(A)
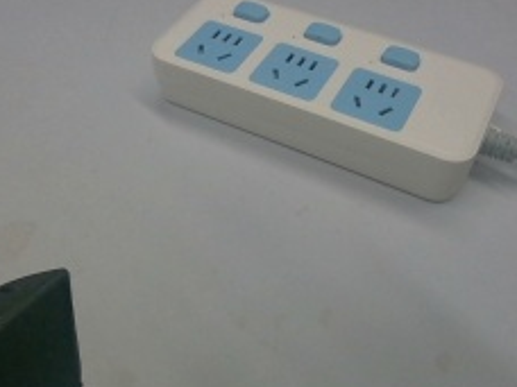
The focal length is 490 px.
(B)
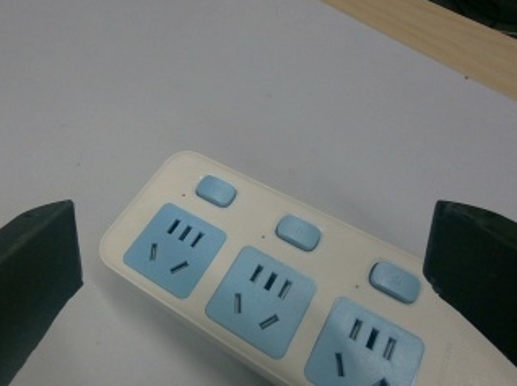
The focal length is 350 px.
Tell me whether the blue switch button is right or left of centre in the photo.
right
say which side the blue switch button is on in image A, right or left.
right
